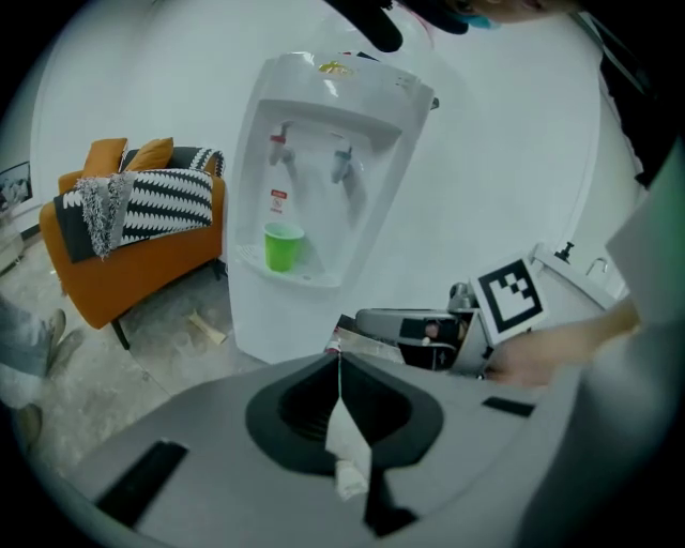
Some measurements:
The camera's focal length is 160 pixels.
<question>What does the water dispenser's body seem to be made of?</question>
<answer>White plastic</answer>
<question>If you measured from the camera, would the spot at pixel column 428, row 207 or the spot at pixel column 243, row 269 be closer?</question>
<answer>the spot at pixel column 243, row 269</answer>
<question>What's the distance to the green cup at column 284, row 248 from the camera position?</question>
<answer>approximately 26.0 centimetres</answer>
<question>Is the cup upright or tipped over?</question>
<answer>It is standing upright.</answer>
<question>As seen in the photo, which lies farther from the camera: the spot at pixel column 355, row 346 or the spot at pixel column 317, row 348?</question>
<answer>the spot at pixel column 355, row 346</answer>
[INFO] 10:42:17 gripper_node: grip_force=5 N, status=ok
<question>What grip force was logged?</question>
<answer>The logged grip force was 5 N.</answer>
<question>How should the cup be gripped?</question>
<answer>Hold it gently around the sides and keep it level so that it isn't crushed or spilled.</answer>
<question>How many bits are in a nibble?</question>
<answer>Four bits</answer>
